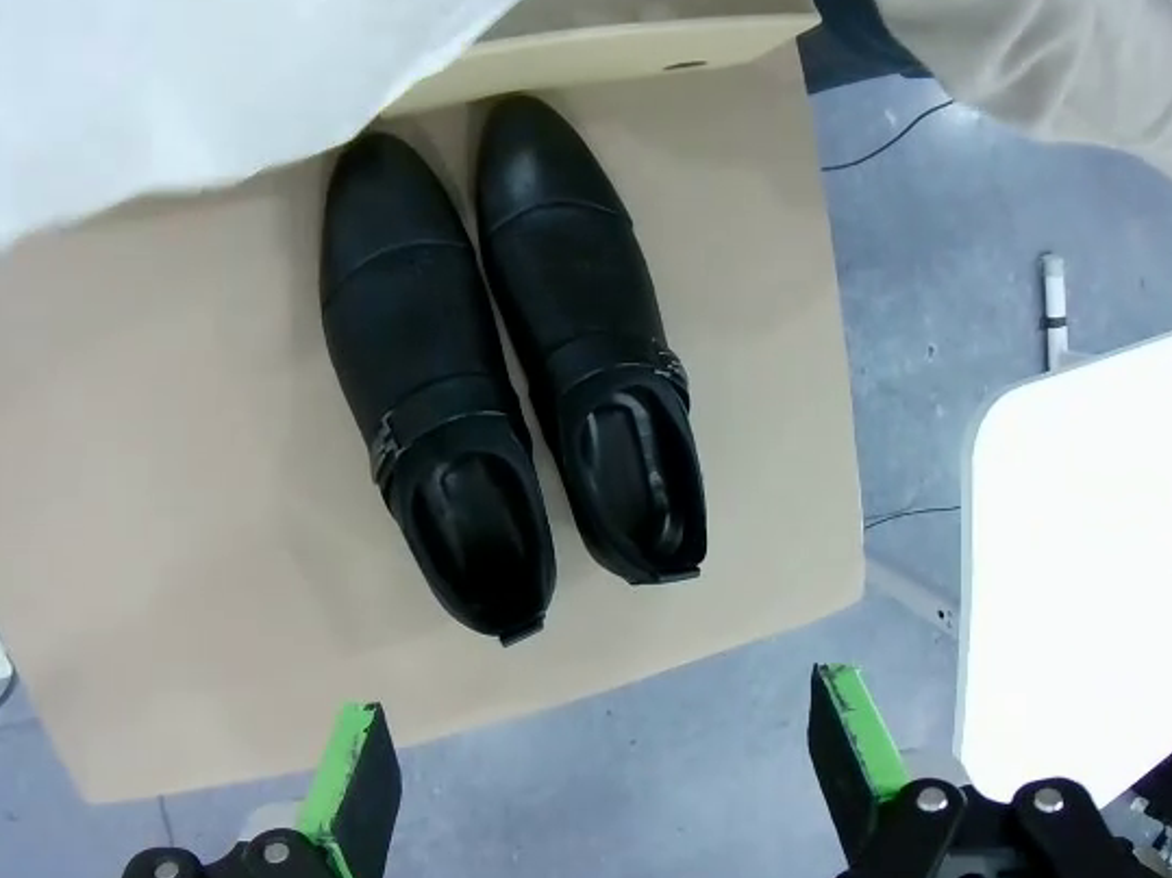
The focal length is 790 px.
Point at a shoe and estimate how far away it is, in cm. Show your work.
Location: (409, 316)
Edges: (354, 414), (506, 369)
Size in the image = sqrt((506 - 354)^2 + (414 - 369)^2) = 159 px
Actual size ≈ 8.2 cm
Depth = focal length * actual size / size in the image = 790 * 8.2 / 159 = 40.7 cm
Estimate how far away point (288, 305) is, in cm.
41.4
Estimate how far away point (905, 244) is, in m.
1.524
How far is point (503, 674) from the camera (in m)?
0.496
